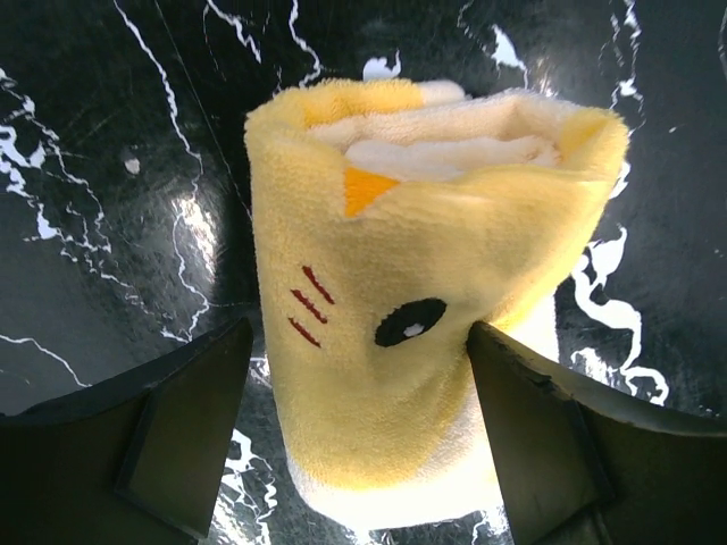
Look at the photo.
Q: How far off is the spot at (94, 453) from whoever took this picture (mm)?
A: 63mm
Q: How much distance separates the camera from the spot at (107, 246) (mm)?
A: 149mm
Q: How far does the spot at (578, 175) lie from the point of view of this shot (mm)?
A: 104mm
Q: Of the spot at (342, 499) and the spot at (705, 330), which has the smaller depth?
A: The spot at (342, 499)
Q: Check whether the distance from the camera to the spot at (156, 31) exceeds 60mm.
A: Yes
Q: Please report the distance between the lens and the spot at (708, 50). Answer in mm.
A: 146mm
